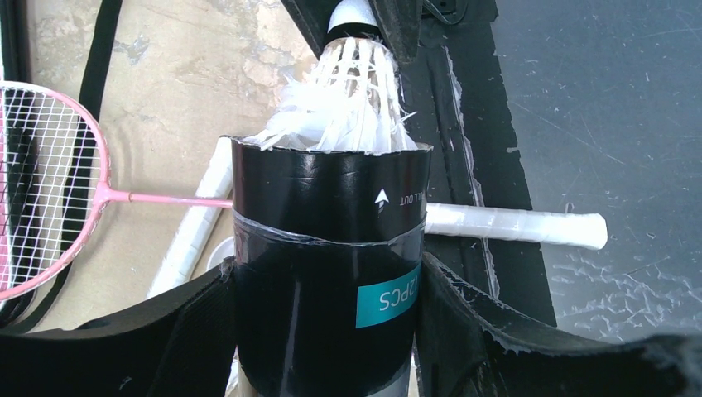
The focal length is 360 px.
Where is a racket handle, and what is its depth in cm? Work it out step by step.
Pixel: (571, 229)
Opposite edges: (516, 240), (518, 210)
Size in the image = sqrt((518 - 516)^2 + (240 - 210)^2) = 30 px
Physical size: about 2.5 cm
Distance from the camera = focal length * physical size / size in the image = 360 * 2.5 / 30 = 30.0 cm
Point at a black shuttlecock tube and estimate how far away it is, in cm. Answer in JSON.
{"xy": [329, 207], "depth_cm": 9.2}
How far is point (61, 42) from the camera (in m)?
0.377
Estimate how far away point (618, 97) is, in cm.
34.7
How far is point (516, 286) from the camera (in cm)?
30.3
